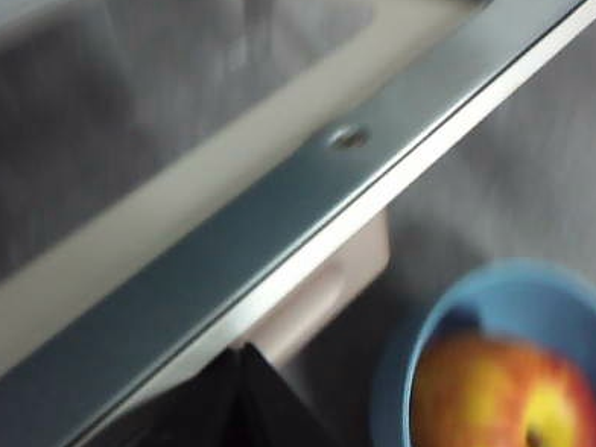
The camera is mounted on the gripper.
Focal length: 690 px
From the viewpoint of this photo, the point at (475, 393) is 27.6 cm away.
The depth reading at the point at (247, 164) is 14.8 cm.
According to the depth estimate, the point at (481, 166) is 37.1 cm from the camera.
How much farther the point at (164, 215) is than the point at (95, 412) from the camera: 3.9 cm.
